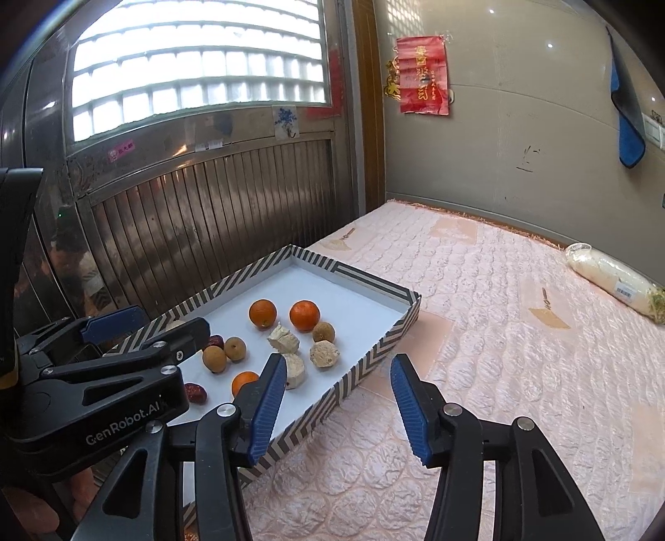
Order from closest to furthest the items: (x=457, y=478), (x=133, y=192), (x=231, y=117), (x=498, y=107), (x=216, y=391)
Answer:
1. (x=457, y=478)
2. (x=216, y=391)
3. (x=133, y=192)
4. (x=231, y=117)
5. (x=498, y=107)

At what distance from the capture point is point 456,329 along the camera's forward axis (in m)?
0.273

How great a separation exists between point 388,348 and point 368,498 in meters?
0.144

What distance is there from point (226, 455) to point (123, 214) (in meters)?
0.414

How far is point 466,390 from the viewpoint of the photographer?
208mm

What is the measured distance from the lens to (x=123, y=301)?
0.318m

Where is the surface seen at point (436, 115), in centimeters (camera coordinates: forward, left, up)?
(58.9, -31.0, 54.7)

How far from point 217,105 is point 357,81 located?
45.8 cm

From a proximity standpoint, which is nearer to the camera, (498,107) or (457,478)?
(457,478)

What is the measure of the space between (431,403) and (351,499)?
0.129 m

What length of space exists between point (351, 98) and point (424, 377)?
767 mm

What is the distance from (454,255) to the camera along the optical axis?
416mm

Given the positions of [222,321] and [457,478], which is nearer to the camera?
[457,478]

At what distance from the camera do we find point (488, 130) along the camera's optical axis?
526mm

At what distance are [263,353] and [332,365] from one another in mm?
76

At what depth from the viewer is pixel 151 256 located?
0.350 m

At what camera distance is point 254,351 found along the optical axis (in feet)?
0.869

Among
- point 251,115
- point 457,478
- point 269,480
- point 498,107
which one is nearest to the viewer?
point 457,478

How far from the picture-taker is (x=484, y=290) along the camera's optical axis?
33.1 centimetres

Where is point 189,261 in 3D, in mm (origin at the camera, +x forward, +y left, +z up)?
(418, 268, 64)

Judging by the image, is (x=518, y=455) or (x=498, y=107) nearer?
(x=518, y=455)

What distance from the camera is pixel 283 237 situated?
60.5cm

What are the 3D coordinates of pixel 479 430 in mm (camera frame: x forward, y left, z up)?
(61, -45, -41)
